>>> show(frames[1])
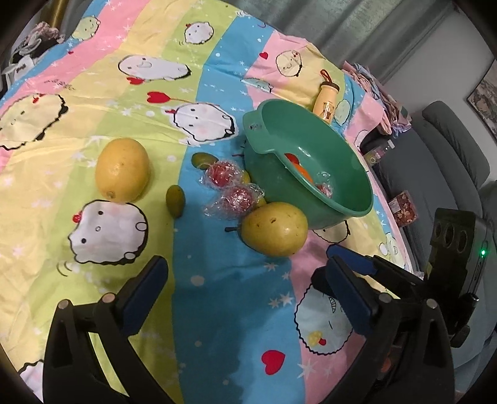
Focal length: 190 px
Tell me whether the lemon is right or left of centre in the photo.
left
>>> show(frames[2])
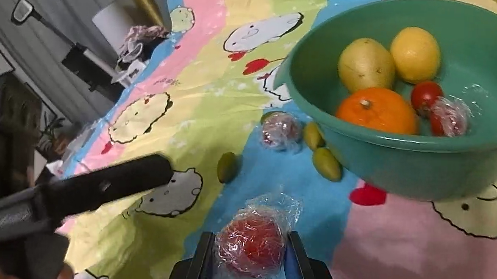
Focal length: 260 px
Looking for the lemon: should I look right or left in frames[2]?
right
